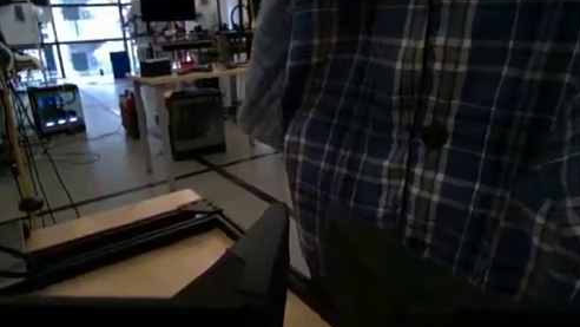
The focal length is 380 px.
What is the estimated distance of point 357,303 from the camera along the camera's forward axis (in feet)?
0.25

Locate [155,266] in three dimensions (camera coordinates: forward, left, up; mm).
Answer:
(543, 194, -147)

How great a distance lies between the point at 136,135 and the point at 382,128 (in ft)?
11.50

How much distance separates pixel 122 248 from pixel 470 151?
1.603 feet

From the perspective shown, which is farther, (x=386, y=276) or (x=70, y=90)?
(x=70, y=90)

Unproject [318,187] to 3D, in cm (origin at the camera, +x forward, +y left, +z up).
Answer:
(37.4, -2.7, -2.3)

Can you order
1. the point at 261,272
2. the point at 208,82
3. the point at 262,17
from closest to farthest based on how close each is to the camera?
1. the point at 261,272
2. the point at 262,17
3. the point at 208,82

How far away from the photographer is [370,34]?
1.117 ft

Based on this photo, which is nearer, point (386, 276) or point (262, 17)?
point (386, 276)

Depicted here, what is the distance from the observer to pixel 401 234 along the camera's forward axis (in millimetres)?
362

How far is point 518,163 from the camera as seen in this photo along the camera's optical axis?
282 millimetres

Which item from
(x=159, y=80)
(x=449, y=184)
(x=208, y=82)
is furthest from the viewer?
(x=208, y=82)

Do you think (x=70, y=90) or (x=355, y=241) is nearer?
(x=355, y=241)

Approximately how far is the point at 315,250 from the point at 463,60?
24.4 cm

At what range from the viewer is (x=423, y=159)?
32.6 centimetres

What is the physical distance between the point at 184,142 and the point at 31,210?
1963 millimetres

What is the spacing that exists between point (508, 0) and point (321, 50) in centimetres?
15.4

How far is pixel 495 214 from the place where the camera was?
30.1cm

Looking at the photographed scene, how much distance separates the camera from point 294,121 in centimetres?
38.2

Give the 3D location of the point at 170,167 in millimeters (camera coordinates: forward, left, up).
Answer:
(2606, 828, -25)

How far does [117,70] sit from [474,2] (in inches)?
176.37

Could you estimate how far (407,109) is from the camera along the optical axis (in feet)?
1.06

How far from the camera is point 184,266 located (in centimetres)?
54.2
